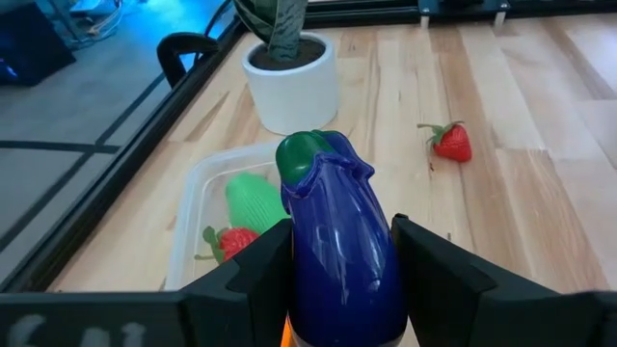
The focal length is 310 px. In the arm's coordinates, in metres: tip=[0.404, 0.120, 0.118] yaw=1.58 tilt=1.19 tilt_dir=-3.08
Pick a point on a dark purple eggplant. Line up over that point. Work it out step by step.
Dark purple eggplant: pixel (336, 240)
Where the gripper would land: (340, 231)
Error right in the image ≈ 0.000 m
Error up in the image ≈ -0.019 m
Image right, in the arm's axes = (cos(yaw), sin(yaw)) = (cos(1.58), sin(1.58)) = (-0.009, 1.000)
Image up, in the arm's axes = (-sin(yaw), cos(yaw)) = (-1.000, -0.009)
Move = error right × image right + error up × image up = 0.000 × (-0.009, 1.000) + (-0.019) × (-1.000, -0.009) = (0.019, 0.000) m
Target = tip + move = (0.404, 0.120) + (0.019, 0.000) = (0.423, 0.120) m
Length of the move = √(0.019² + 0.000²) = 0.019 m
Lined up before moving (within 0.02 m)? 0.019 < 0.02, so yes
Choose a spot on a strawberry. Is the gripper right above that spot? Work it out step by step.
Strawberry: pixel (231, 240)
Where the gripper would land: (340, 231)
Error right in the image ≈ -0.066 m
Error up in the image ≈ 0.046 m (measured parallel to the ground, though from here the point appears below the landing spot)
Image right, in the arm's axes = (cos(yaw), sin(yaw)) = (cos(1.58), sin(1.58)) = (-0.009, 1.000)
Image up, in the arm's axes = (-sin(yaw), cos(yaw)) = (-1.000, -0.009)
Move = error right × image right + error up × image up = -0.066 × (-0.009, 1.000) + 0.046 × (-1.000, -0.009) = (-0.045, -0.066) m
Target = tip + move = (0.404, 0.120) + (-0.045, -0.066) = (0.359, 0.054) m
Length of the move = √((-0.045)² + (-0.066)²) = 0.080 m
Lined up (within 0.02 m)? 0.080 ≥ 0.02, so no
